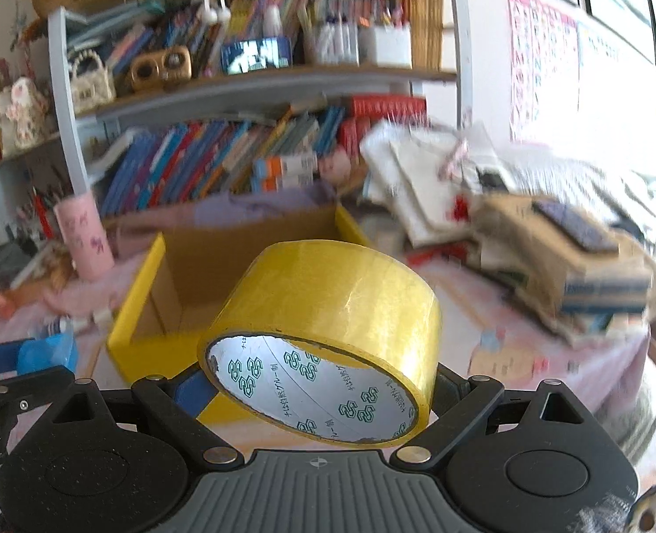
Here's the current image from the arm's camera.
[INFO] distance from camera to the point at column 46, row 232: 59.3 centimetres
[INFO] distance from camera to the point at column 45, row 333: 34.0 centimetres
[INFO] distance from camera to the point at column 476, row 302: 42.0 centimetres
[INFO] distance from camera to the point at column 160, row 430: 6.3 centimetres
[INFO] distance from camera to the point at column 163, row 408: 6.8 centimetres
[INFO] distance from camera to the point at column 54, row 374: 11.1 centimetres
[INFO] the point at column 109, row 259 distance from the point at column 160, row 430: 62.4 centimetres
